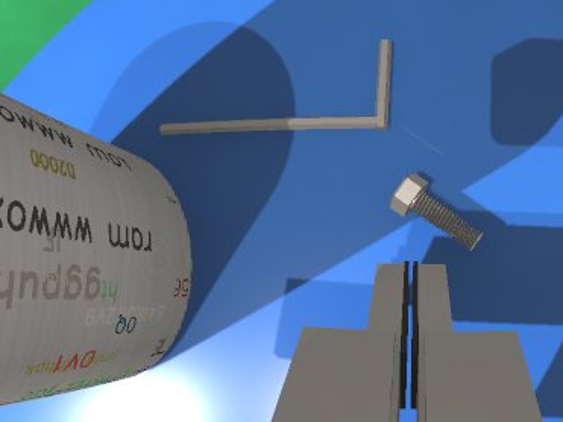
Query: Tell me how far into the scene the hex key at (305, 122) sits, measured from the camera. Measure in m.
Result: 0.12m
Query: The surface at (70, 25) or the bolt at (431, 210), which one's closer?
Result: The bolt at (431, 210)
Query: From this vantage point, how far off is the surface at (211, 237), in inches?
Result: 5in
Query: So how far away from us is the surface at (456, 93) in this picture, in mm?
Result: 110mm
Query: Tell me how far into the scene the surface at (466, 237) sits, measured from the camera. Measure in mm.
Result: 98mm
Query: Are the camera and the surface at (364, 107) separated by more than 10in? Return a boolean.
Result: False
